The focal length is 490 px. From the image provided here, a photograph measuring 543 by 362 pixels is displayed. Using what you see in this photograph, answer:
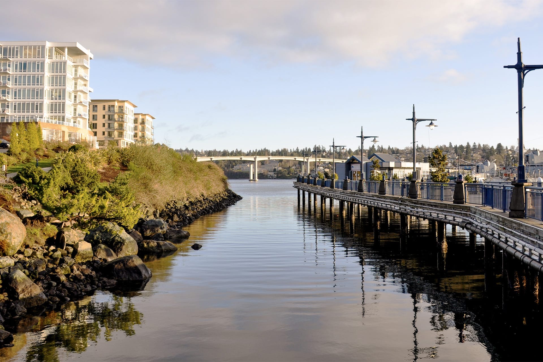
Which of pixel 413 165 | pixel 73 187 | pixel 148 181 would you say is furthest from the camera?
pixel 148 181

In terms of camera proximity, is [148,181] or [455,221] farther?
[148,181]

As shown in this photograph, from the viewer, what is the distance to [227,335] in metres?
12.4

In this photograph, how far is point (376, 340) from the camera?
12039mm

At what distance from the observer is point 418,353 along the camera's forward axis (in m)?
11.2

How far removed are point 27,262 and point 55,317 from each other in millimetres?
3694

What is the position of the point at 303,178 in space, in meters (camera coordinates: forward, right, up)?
(78.31, 5.13, 0.34)

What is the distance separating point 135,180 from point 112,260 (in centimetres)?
1812

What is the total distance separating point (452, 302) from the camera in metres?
15.3

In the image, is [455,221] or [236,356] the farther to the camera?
[455,221]

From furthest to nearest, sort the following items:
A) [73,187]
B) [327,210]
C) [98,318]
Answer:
[327,210] → [73,187] → [98,318]

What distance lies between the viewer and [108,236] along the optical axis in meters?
22.4

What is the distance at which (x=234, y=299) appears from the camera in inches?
620

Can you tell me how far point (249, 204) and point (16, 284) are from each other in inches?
2098

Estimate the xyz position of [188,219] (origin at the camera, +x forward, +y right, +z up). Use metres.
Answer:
(40.53, -6.83, -3.14)

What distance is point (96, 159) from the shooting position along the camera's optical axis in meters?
39.4

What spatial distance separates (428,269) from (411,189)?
9.83 metres

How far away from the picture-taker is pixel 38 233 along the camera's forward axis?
19062 millimetres

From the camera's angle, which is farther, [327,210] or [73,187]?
[327,210]

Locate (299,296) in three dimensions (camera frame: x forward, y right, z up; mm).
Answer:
(16094, 917, -3773)

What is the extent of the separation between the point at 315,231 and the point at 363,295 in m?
19.6

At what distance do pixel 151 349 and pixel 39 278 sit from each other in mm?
6660

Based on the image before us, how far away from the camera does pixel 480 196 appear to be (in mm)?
22547
